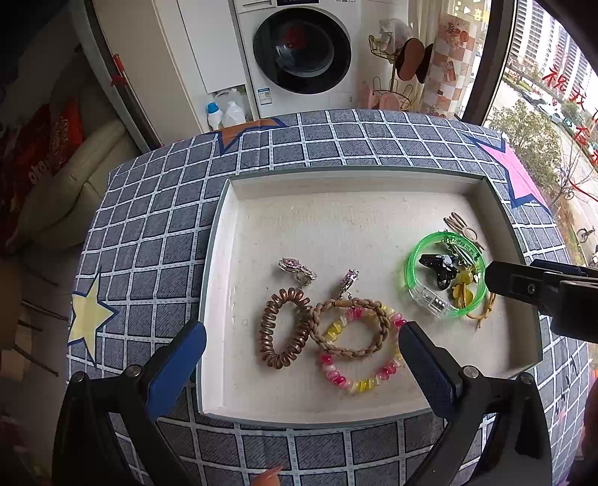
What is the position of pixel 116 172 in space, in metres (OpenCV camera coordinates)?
(-0.356, -0.160, 0.315)

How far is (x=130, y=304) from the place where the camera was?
0.199m

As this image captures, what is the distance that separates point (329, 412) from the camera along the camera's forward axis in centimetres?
14.4

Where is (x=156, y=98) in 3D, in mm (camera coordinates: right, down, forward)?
(-620, -672, 667)

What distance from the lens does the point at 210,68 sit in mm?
863

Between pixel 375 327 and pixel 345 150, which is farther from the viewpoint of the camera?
pixel 345 150

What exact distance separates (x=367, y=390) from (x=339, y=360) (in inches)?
1.32

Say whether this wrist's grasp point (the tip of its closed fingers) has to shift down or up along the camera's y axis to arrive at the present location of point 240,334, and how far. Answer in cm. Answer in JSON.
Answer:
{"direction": "down", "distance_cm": 3.0}

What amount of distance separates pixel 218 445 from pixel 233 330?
0.354 feet

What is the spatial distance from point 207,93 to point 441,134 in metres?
1.289

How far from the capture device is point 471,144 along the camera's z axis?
0.268 m

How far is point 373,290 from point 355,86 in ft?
4.422

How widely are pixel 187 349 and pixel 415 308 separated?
0.169 metres

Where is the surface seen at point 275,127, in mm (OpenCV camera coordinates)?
(-38, -187, 298)

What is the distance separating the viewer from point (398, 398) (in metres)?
0.143

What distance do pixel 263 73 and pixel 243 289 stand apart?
125.5 centimetres

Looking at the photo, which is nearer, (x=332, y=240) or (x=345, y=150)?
(x=332, y=240)

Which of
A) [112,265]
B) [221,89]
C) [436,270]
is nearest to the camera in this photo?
[436,270]

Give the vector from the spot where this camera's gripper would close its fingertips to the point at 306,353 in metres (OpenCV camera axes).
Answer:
(0.004, 0.040, 0.036)

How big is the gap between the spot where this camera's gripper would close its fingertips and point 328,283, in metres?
0.065

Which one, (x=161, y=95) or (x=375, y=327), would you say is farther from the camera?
(x=161, y=95)

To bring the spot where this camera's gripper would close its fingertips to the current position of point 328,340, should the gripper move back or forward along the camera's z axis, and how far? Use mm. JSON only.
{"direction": "forward", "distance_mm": 36}

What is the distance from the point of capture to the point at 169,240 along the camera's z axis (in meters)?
0.230

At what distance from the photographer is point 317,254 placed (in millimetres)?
203

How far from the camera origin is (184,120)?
84.1 centimetres

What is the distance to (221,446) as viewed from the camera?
5.33 inches

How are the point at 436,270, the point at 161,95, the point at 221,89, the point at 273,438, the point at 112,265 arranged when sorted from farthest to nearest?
the point at 221,89, the point at 161,95, the point at 112,265, the point at 436,270, the point at 273,438
